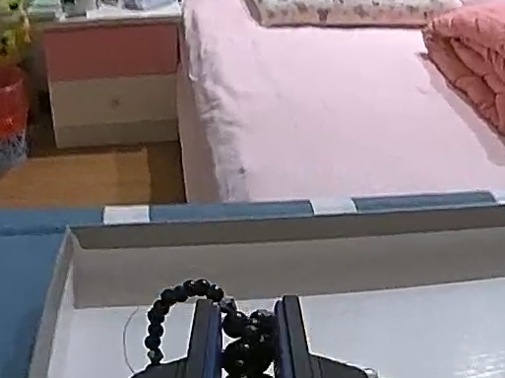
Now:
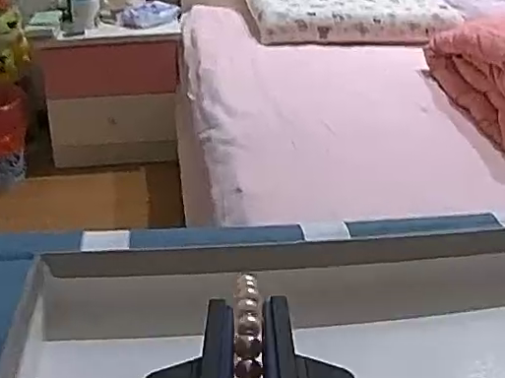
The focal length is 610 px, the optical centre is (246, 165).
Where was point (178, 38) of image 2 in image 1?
[179, 20]
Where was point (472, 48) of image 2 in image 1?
[470, 32]
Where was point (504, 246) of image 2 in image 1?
[501, 221]
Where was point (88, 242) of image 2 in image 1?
[109, 216]
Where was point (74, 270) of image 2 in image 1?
[101, 242]
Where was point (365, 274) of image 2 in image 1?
[372, 246]
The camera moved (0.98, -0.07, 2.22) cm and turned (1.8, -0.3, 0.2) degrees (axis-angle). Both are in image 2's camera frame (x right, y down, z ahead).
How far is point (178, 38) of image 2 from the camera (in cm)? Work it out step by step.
In image 1: (179, 20)
Lens distortion: small
Without the rotation = (179, 20) rotated by (-1.8, 0.3, -0.2) degrees = (182, 40)
Shift in x = 182 - 178 = 4 px, too small to triangulate
Depth by eye ≈ 182.5 cm
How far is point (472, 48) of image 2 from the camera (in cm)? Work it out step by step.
In image 1: (470, 32)
Lens distortion: too large to triangulate
Depth by eye ≈ 130.1 cm
